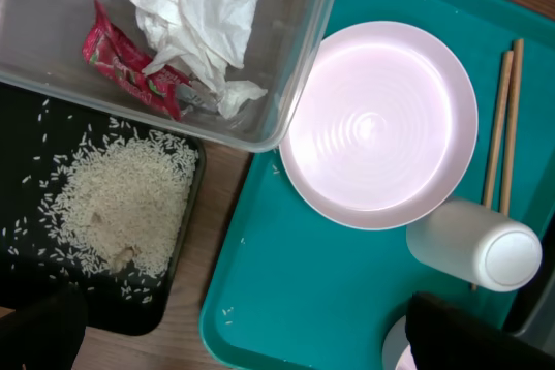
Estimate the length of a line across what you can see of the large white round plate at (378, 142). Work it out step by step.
True size ≈ 18.9 cm
Opposite edges: (346, 224), (424, 31)
Size in pixels = √((424 - 346)² + (224 - 31)²) = 208 px
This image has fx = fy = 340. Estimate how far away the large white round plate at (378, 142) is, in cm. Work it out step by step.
Depth = focal length · true size / size in pixels = 340 · 18.9 / 208 = 30.9 cm
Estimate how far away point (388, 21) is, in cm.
29.4
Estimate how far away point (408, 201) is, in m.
0.328
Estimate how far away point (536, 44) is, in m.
0.324
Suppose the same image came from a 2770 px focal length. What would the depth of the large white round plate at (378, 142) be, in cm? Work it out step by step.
Depth = focal length · true size / size in pixels = 2770 · 18.9 / 208 = 251.7 cm
